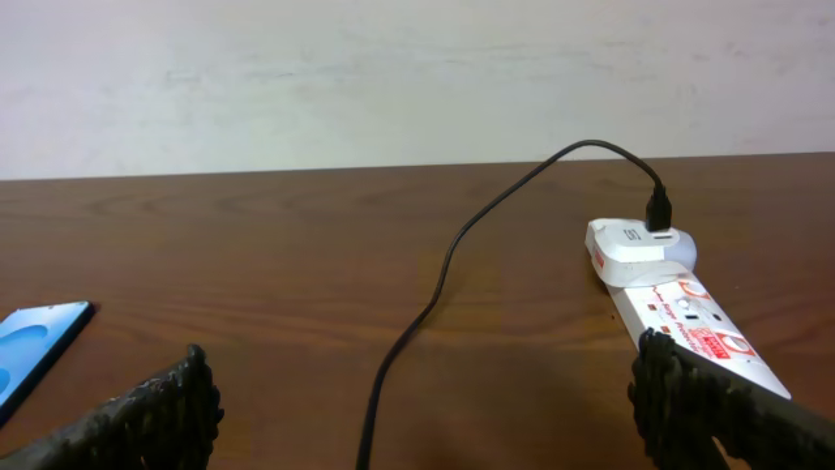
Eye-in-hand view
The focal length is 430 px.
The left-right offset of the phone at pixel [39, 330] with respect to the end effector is 32.3 centimeters to the left.
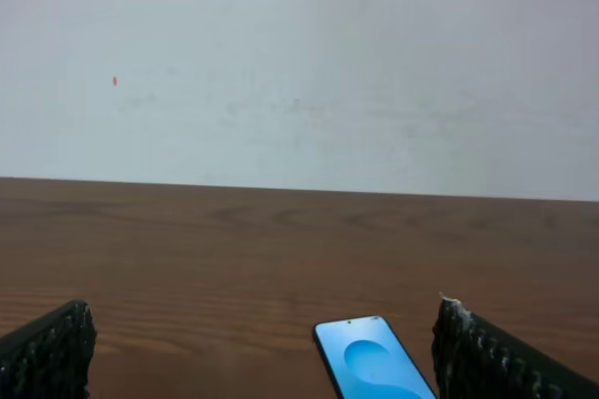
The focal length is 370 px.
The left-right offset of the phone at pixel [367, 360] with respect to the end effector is 8.5 centimeters to the right.
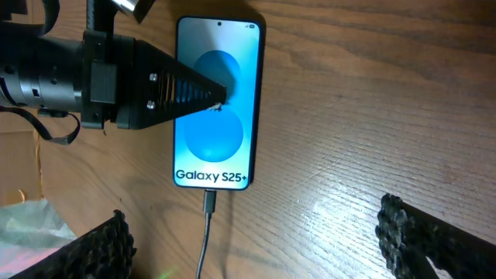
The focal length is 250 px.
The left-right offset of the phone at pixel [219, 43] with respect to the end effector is 2.5 centimeters to the left.
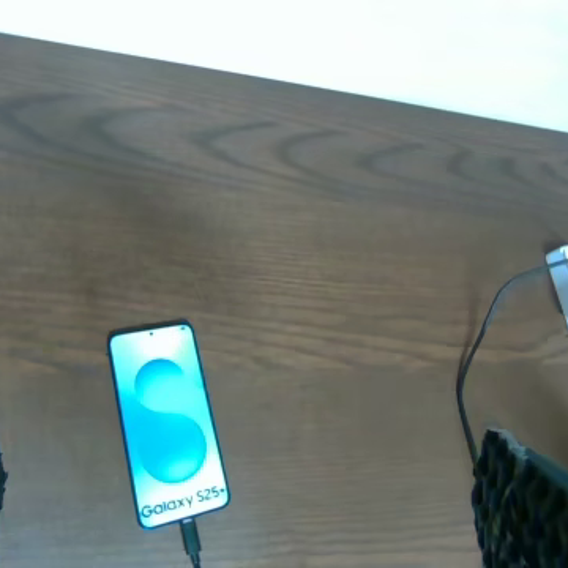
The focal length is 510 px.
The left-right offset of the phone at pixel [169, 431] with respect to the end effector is 6.5 centimeters to the left.
